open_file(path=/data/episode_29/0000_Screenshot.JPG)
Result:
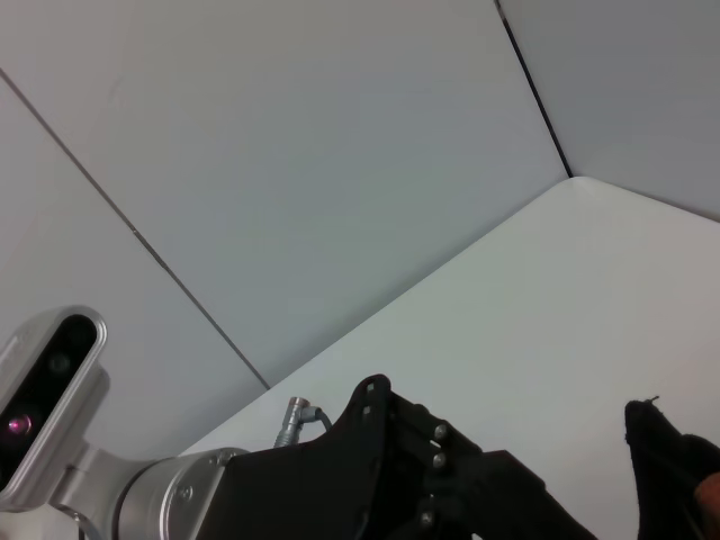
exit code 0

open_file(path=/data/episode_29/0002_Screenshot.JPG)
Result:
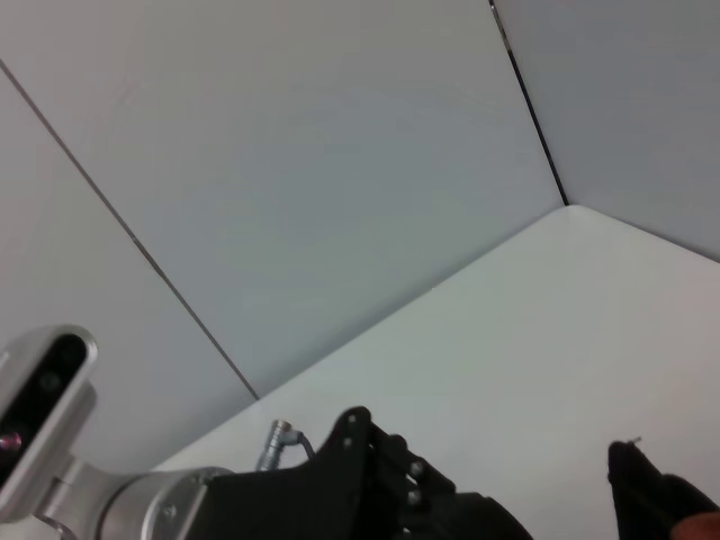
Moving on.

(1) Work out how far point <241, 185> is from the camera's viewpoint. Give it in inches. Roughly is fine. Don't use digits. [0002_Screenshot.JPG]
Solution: Twenty-six inches.
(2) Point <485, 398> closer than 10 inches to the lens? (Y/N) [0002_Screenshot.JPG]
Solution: N.
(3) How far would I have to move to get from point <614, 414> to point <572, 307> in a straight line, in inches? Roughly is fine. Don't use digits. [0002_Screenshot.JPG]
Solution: Six inches.
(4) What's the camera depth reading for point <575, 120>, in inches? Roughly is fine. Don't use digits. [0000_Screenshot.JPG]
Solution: Twenty-eight inches.
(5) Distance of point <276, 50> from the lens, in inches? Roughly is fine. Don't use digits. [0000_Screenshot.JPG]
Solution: Twenty-four inches.
